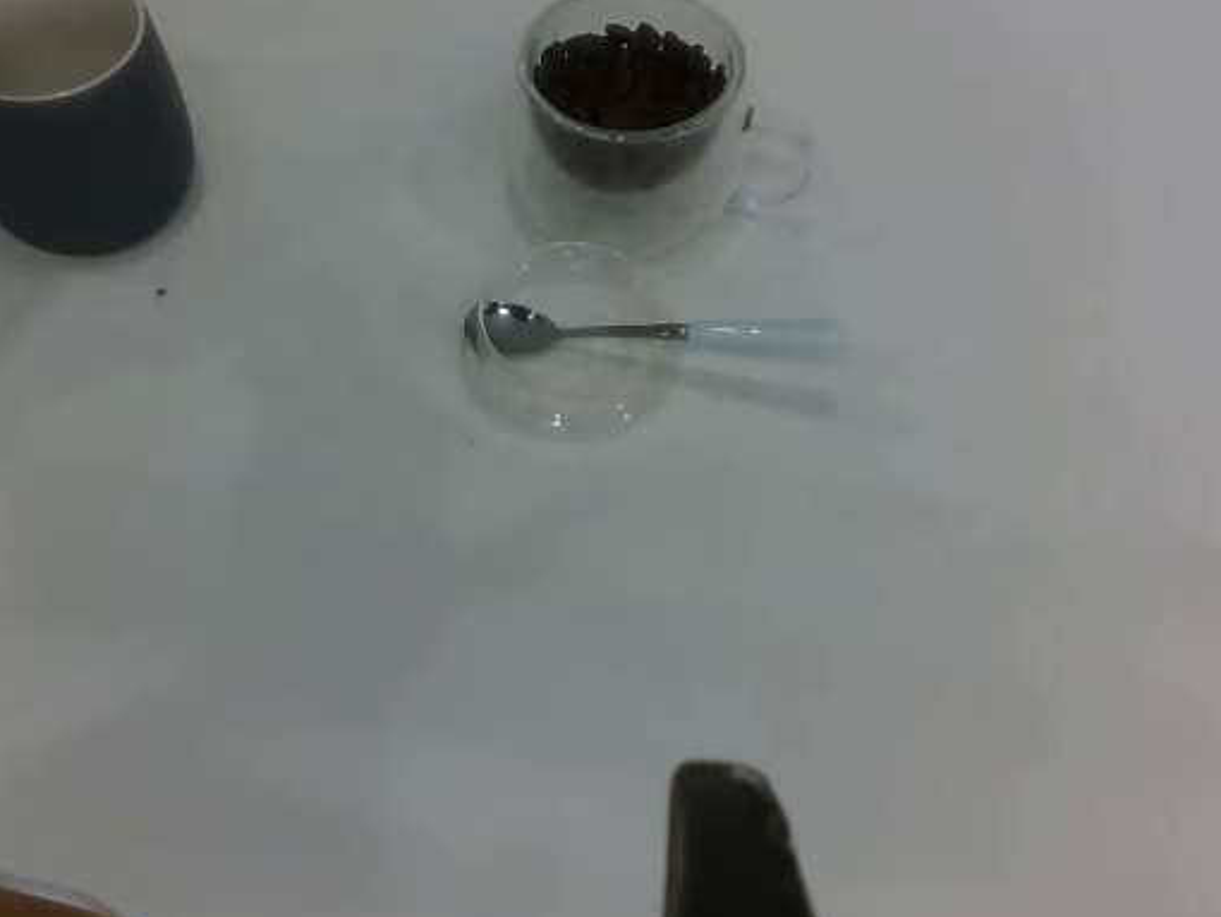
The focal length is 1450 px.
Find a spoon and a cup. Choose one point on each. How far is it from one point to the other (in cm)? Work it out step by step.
Spoon: at (520, 331), depth ≈ 57.1 cm
Cup: at (58, 94), depth ≈ 53.2 cm
Difference across the image ≈ 18.9 cm
Depth difference = 57.1 − 53.2 = 3.9 cm
Straight-line distance = √(difference across the image² + depth difference²) = √(18.9² + 3.9²) = 19.3 cm
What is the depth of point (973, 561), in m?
0.516
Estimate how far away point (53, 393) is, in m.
0.559
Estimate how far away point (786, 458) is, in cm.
53.9
